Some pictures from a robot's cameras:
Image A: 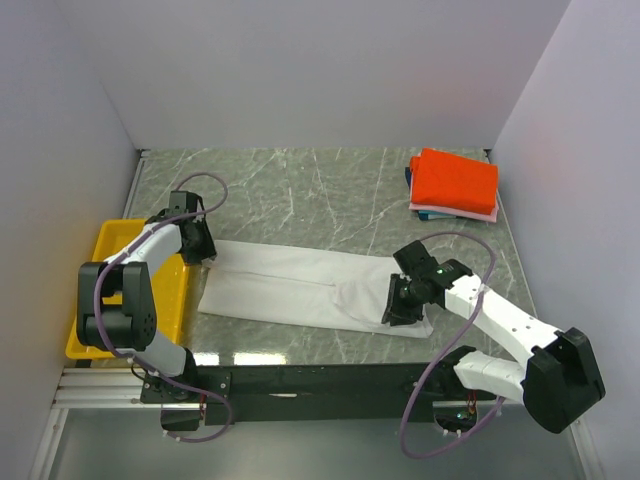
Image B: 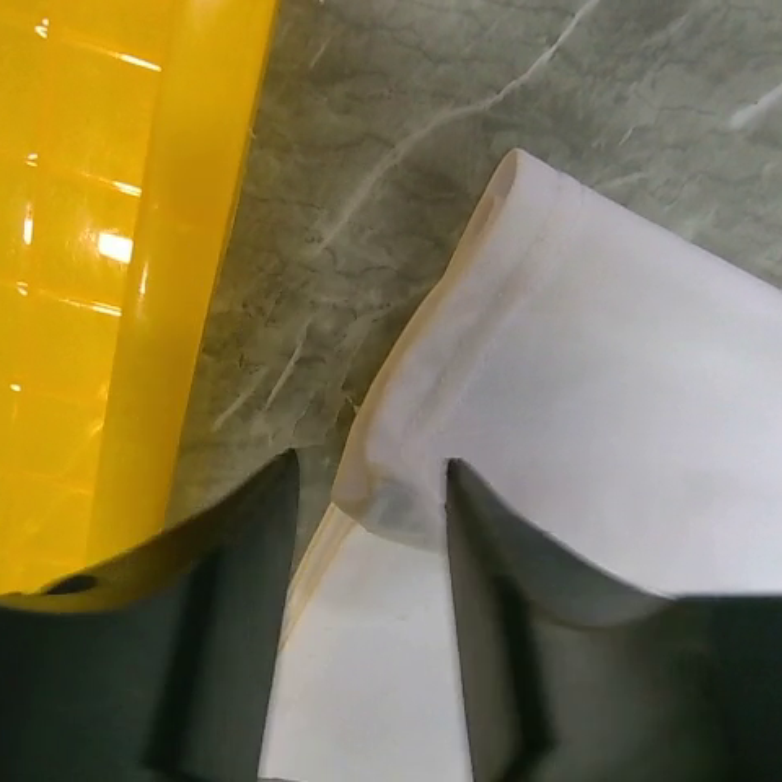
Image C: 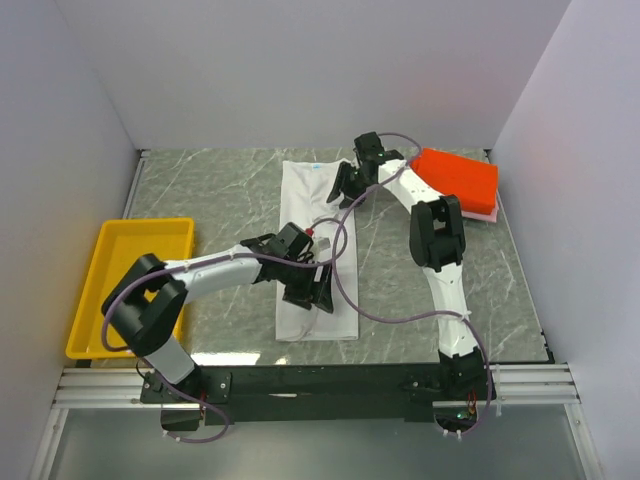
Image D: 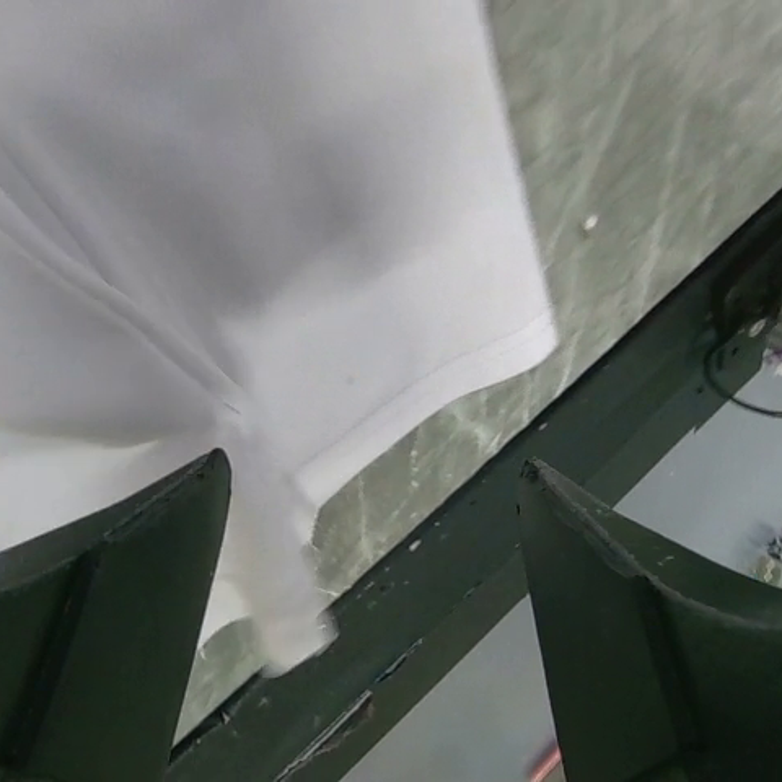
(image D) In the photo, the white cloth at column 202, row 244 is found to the left of the gripper.
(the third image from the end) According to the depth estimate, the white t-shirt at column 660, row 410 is 18.3 cm from the camera.
